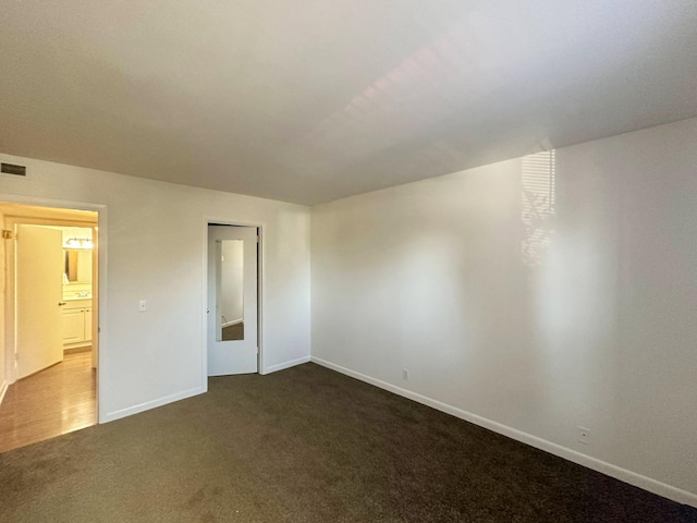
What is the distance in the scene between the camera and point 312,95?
1.72m

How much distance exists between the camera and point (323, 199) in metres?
4.53

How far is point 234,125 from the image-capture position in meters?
2.10

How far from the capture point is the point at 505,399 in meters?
2.83

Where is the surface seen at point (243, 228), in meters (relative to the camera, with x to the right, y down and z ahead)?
(-1.57, -0.50, 4.39)

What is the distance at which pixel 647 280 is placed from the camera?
83.9 inches

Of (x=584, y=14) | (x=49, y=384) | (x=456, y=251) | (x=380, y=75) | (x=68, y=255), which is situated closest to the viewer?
(x=584, y=14)

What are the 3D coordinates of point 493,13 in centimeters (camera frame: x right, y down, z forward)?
(58, -99, 117)

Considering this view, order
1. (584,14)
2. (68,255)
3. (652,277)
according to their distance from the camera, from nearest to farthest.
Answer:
1. (584,14)
2. (652,277)
3. (68,255)

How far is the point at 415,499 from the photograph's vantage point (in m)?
2.03

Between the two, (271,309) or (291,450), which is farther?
(271,309)

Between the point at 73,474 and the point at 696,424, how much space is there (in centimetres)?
449

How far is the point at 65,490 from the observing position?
210cm

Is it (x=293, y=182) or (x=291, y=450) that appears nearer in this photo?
(x=291, y=450)

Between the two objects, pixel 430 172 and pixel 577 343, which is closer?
pixel 577 343

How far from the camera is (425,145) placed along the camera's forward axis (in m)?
2.46

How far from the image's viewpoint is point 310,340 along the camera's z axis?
16.5 ft

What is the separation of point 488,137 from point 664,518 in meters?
2.80

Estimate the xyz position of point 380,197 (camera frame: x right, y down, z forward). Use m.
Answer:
(0.43, -0.86, 3.96)

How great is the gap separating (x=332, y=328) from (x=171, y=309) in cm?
223

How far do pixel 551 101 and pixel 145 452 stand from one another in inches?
159

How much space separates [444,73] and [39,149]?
329cm

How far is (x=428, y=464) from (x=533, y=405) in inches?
43.7
